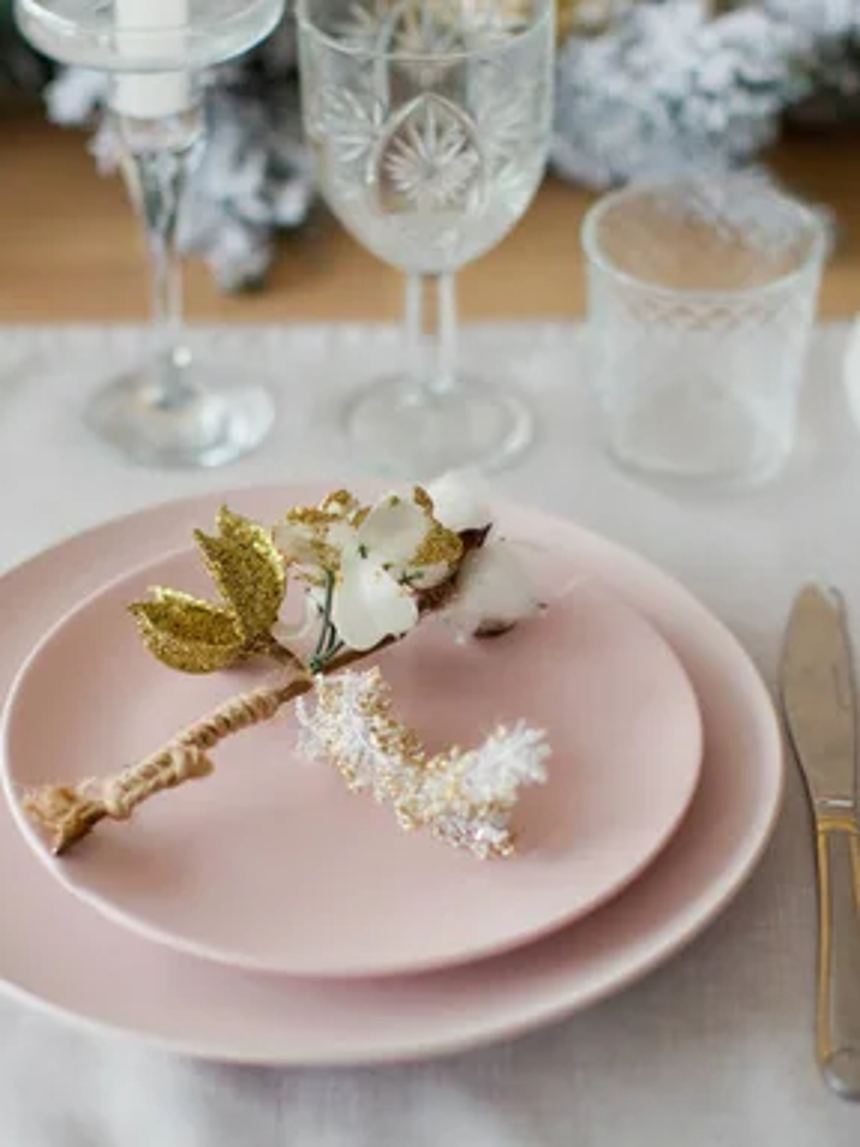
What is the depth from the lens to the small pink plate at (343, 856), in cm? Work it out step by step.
Edge pixels: (0, 742), (696, 790)
Actual size across the view: about 26.2 cm
Size in the image = sqrt((696 - 0)^2 + (790 - 742)^2) = 698 px
Focal length: about 1990 px
Distance from the camera = focal length * actual size / size in the image = 1990 * 26.2 / 698 = 74.7 cm
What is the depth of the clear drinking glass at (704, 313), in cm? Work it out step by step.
Edge pixels: (704, 174), (704, 488)
Actual size across the view: about 16.0 cm
Size in the image = 488 - 174 = 314 px
Distance from the camera = focal length * actual size / size in the image = 1990 * 16.0 / 314 = 101.4 cm
